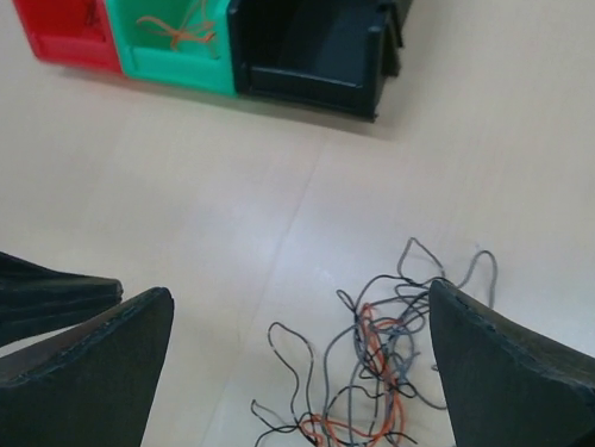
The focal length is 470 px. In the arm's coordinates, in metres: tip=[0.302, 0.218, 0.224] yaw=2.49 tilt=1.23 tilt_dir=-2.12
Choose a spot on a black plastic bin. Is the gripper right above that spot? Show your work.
Black plastic bin: at (317, 11)
Where the gripper would land: (390, 352)
Error right in the picture: about -0.043 m
Error up in the picture: about 0.293 m
Picture right, in the arm's axes = (cos(yaw), sin(yaw)) = (cos(2.49), sin(2.49)) = (-0.795, 0.606)
Picture up, in the arm's axes = (-sin(yaw), cos(yaw)) = (-0.606, -0.795)
Move = error right * picture right + error up * picture up = -0.043 * (-0.795, 0.606) + 0.293 * (-0.606, -0.795) = (-0.143, -0.259) m
New position = tip + move = (0.302, 0.218) + (-0.143, -0.259) = (0.159, -0.041) m
Distance to move = sqrt((-0.143)^2 + (-0.259)^2) = 0.296 m
Lined up (within 0.02 m)? 0.296 >= 0.02, so no
